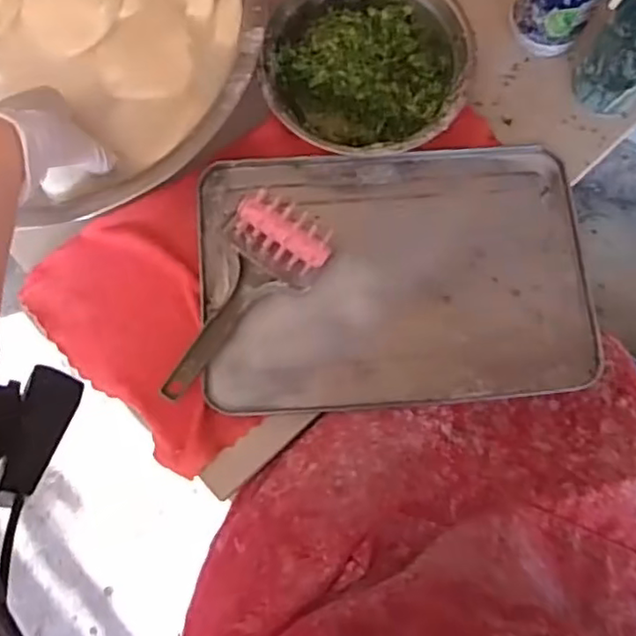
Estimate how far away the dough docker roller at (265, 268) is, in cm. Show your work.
Edge pixels: (301, 209), (164, 396)
Real span ≈ 20.1 cm
Span in pixels = √((301 − 164)² + (396 − 209)²) = 232 px
Focal length ≈ 640 px
Depth = focal length × real span / span in pixels = 640 × 20.1 / 232 = 55.4 cm
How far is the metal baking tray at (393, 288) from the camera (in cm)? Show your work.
Edge pixels: (201, 289), (583, 263)
Real span ≈ 34.6 cm
Span in pixels = √((583 − 201)² + (289 − 263)²) = 383 px
Depth = focal length × real span / span in pixels = 640 × 34.6 / 383 = 57.8 cm
